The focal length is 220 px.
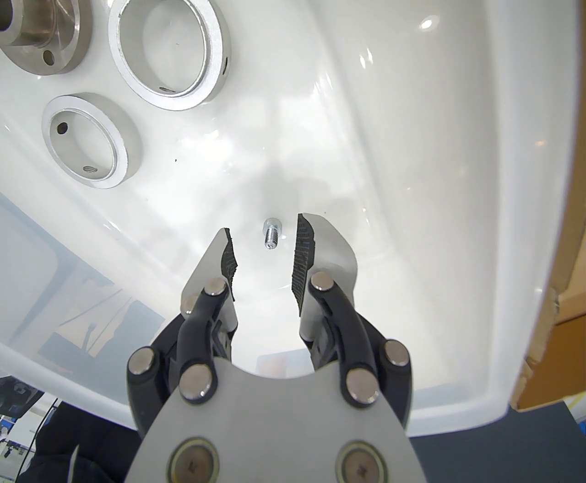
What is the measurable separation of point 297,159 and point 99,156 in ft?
0.385

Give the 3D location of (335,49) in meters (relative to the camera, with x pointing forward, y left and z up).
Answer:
(0.091, -0.023, 0.080)

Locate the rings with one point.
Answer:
[91, 140]

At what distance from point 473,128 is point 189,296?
0.154 metres

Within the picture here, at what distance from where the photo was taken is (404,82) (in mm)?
95

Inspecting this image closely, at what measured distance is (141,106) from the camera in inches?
4.34

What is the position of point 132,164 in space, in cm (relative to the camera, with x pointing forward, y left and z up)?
(12.1, 8.3, 3.9)

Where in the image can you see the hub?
[39,34]

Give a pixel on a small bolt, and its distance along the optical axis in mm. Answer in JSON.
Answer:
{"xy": [270, 235], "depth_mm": 145}

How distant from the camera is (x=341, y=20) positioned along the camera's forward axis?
8.4 cm

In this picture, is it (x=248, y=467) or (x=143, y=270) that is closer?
(x=248, y=467)

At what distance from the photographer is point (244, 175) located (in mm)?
130

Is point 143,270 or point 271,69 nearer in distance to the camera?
point 271,69

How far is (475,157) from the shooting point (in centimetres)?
11.0

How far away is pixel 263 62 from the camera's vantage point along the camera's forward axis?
0.313ft

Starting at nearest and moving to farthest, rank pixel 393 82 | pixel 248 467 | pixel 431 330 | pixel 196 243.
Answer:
pixel 248 467 → pixel 393 82 → pixel 196 243 → pixel 431 330

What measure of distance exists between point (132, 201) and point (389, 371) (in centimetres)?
16.9

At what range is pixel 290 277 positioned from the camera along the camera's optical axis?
0.183 metres

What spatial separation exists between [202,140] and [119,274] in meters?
0.156

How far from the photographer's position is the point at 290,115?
108mm
